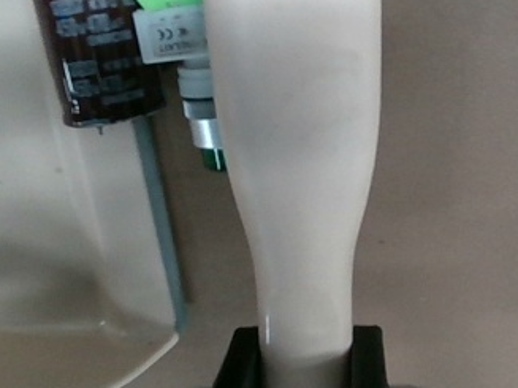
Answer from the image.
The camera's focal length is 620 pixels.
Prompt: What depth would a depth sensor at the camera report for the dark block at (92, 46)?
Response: 0.175 m

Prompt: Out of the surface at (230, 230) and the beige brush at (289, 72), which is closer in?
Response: the beige brush at (289, 72)

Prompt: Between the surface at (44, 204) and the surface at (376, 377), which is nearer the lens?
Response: the surface at (376, 377)

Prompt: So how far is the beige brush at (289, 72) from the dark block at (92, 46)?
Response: 0.072 m

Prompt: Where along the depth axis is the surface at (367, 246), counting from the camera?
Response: 0.208 m

